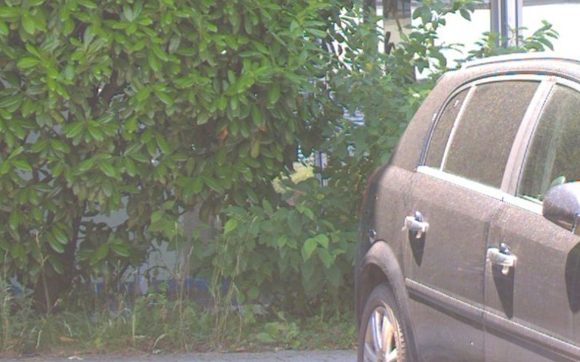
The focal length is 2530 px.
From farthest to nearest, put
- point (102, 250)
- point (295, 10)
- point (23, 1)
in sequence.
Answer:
point (102, 250)
point (295, 10)
point (23, 1)

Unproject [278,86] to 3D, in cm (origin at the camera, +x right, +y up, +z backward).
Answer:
(-5, 44, -1194)

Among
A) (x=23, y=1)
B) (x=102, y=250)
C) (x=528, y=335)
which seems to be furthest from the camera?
(x=102, y=250)

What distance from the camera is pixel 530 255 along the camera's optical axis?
7.84 meters

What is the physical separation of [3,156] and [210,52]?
1.14 meters

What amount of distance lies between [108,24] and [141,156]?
1.01 m

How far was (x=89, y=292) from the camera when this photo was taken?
13.2m

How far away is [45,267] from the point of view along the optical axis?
40.4 ft

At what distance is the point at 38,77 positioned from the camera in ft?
38.4

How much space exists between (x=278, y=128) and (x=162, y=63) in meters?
0.66

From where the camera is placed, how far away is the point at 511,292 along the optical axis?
7.97 metres

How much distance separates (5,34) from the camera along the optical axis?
11.5 meters

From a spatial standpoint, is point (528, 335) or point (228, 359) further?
point (228, 359)

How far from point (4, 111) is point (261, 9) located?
4.44 feet

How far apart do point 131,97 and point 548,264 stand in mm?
4873

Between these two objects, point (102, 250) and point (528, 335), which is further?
point (102, 250)

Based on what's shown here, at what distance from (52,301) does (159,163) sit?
1.30 metres

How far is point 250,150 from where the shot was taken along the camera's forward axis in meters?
12.5

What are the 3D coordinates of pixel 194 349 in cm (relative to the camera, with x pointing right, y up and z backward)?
(-44, -78, -1187)

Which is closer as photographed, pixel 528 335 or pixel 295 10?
pixel 528 335

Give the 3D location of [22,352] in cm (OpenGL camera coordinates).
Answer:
(-123, -78, -1169)

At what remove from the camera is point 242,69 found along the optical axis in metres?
12.2

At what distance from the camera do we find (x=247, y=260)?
12.2m
